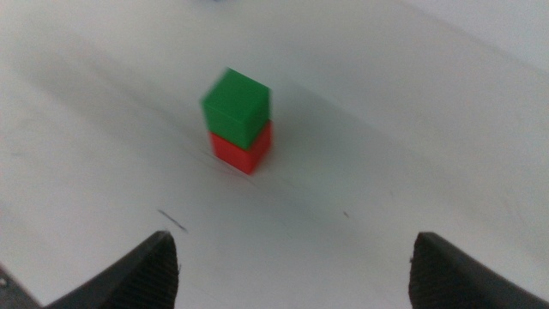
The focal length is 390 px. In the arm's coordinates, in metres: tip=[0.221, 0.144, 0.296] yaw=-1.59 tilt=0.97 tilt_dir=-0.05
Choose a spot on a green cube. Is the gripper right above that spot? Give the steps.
Green cube: at (235, 102)
Going straight down, the gripper lands: below the image
Offset right in the image ≈ -0.038 m
Offset up in the image ≈ 0.220 m
Image right, in the arm's axes = (cos(yaw), sin(yaw)) = (cos(-1.59), sin(-1.59)) = (-0.019, -1.000)
Image up, in the arm's axes = (-sin(yaw), cos(yaw)) = (1.000, -0.019)
Move = offset right × image right + offset up × image up = -0.038 × (-0.019, -1.000) + 0.220 × (1.000, -0.019) = (0.221, 0.034) m
Goal = tip + move = (0.221, 0.144) + (0.221, 0.034) = (0.442, 0.178) m
Distance to move = √(0.221² + 0.034²) = 0.224 m
Lined up (within 0.02 m)? 0.224 ≥ 0.02, so no
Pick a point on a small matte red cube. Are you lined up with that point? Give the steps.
Small matte red cube: at (244, 159)
Going straight down, the gripper lands: below the image
Offset right in the image ≈ -0.030 m
Offset up in the image ≈ 0.203 m
Image right, in the arm's axes = (cos(yaw), sin(yaw)) = (cos(-1.59), sin(-1.59)) = (-0.019, -1.000)
Image up, in the arm's axes = (-sin(yaw), cos(yaw)) = (1.000, -0.019)
Move = offset right × image right + offset up × image up = -0.030 × (-0.019, -1.000) + 0.203 × (1.000, -0.019) = (0.204, 0.026) m
Goal = tip + move = (0.221, 0.144) + (0.204, 0.026) = (0.425, 0.170) m
Distance to move = √(0.204² + 0.026²) = 0.206 m
Lined up (within 0.02 m)? 0.206 ≥ 0.02, so no
